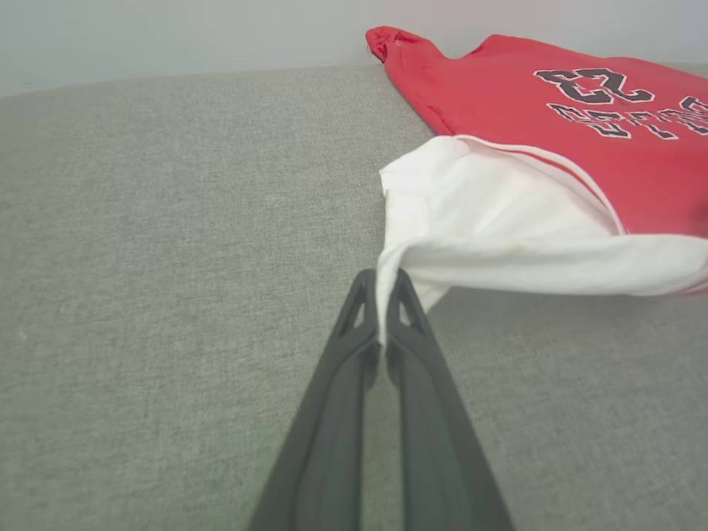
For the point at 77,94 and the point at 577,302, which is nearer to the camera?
the point at 577,302

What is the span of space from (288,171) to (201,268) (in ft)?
0.26

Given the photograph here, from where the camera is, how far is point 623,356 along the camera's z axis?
14.5cm

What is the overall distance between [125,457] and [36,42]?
507mm

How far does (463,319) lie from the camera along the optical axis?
0.16m

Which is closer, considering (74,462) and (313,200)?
(74,462)

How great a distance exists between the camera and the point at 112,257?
0.604 ft

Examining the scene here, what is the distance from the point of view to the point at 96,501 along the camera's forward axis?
0.413 ft

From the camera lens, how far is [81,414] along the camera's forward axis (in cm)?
14.2

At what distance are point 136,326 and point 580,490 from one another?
0.608ft

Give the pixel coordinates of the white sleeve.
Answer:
(485,228)

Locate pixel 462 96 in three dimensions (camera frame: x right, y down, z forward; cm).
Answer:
(8.4, -13.2, 26.9)

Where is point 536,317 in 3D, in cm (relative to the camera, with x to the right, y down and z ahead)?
(8.2, 2.4, 15.5)

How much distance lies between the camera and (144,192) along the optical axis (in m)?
0.21

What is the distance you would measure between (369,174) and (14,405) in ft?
0.62

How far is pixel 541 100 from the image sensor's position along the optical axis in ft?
0.88

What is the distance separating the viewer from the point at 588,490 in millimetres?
120

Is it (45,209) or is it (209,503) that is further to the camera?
(45,209)
